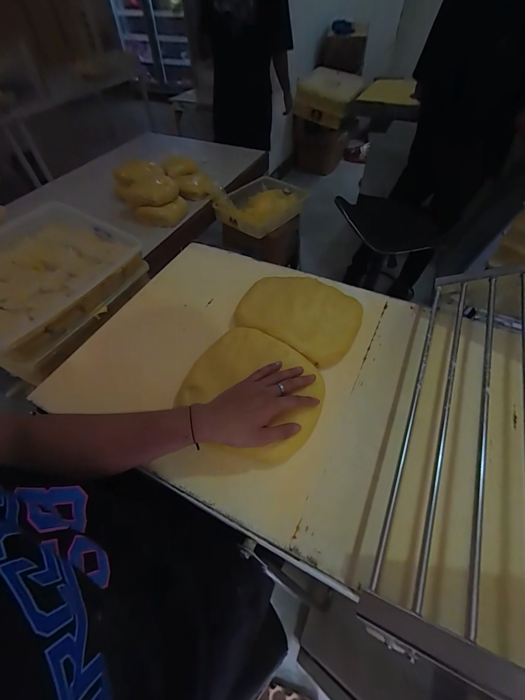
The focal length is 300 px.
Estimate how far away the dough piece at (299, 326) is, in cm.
55.5
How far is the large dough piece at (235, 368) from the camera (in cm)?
46.5
